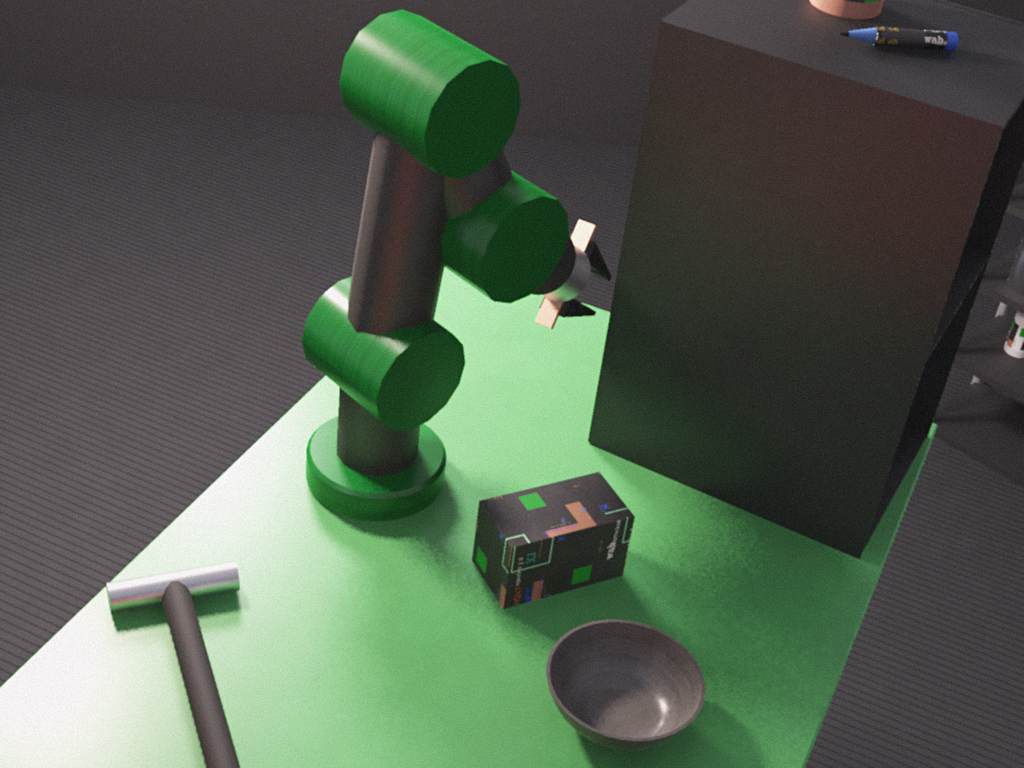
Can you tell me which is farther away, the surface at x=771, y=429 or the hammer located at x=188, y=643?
surface at x=771, y=429
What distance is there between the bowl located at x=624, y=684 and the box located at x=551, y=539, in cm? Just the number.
14
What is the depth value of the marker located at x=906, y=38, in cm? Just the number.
125
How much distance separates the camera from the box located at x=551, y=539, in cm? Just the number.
129
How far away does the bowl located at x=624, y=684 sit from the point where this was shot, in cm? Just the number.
126
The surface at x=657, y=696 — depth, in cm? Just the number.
124
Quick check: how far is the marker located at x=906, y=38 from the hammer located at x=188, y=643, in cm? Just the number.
79
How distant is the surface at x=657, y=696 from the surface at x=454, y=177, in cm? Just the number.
47
